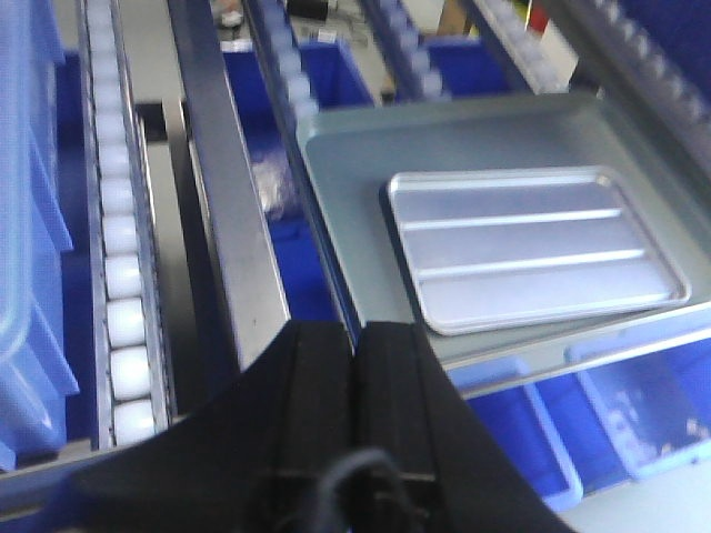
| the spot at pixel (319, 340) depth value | 0.100 metres |
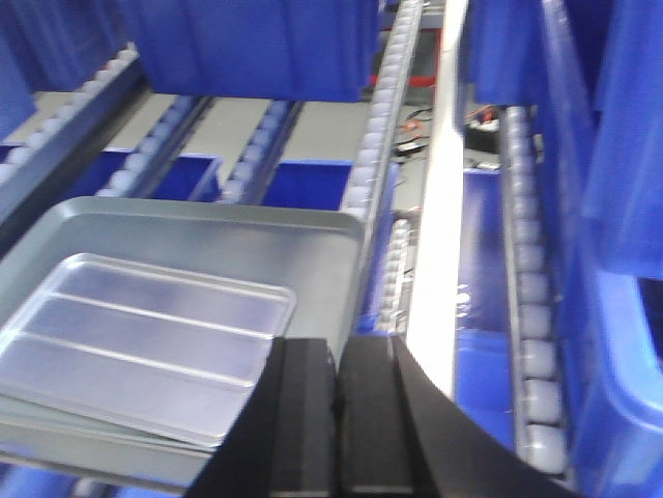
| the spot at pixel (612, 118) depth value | 0.243 metres |
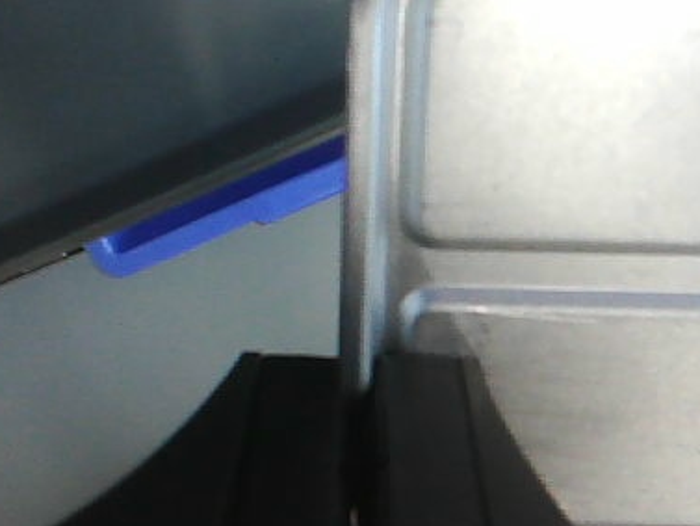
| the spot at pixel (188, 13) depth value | 0.276 metres |
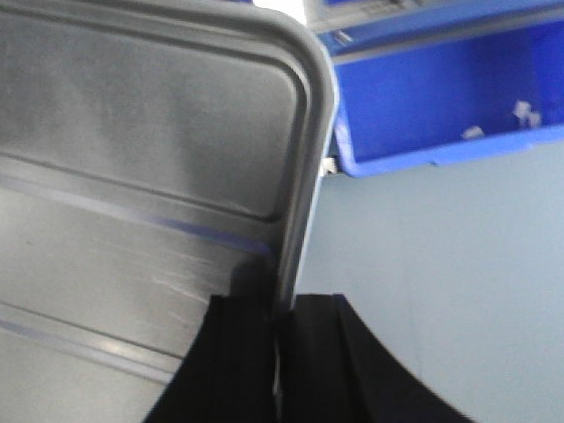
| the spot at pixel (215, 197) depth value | 0.127 metres |
